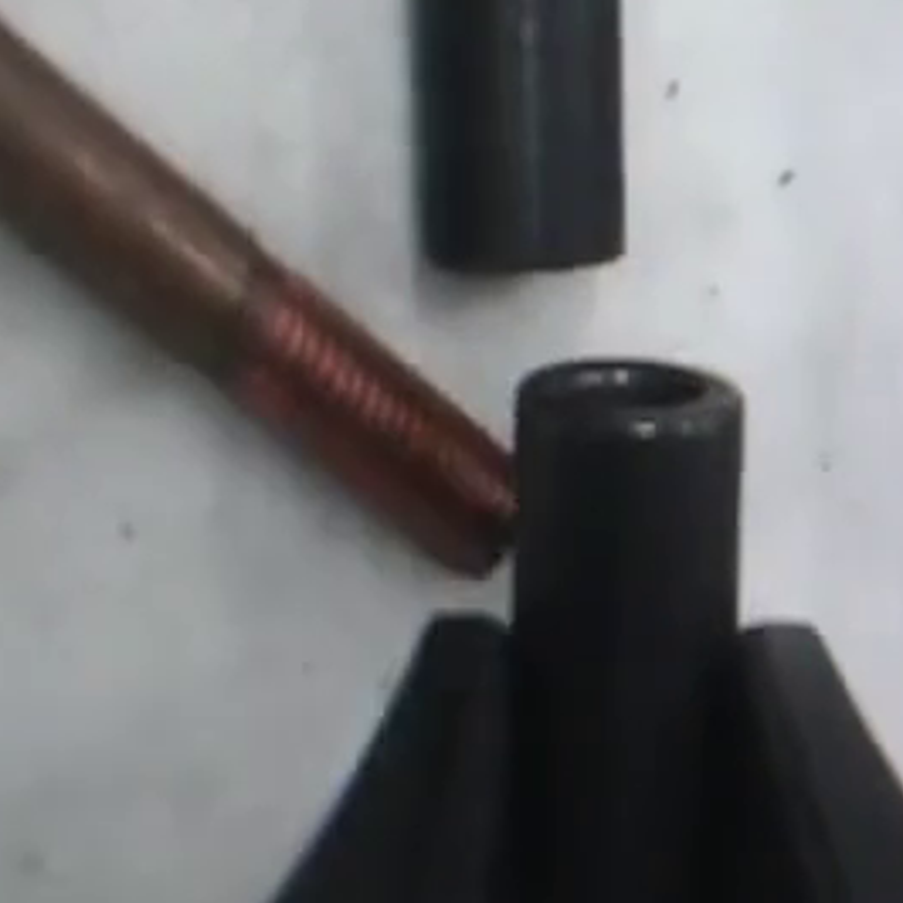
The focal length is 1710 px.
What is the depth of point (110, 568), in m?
0.152
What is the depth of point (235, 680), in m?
0.158
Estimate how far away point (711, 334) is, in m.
0.175
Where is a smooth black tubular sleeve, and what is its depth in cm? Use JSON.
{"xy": [619, 483], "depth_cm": 10.9}
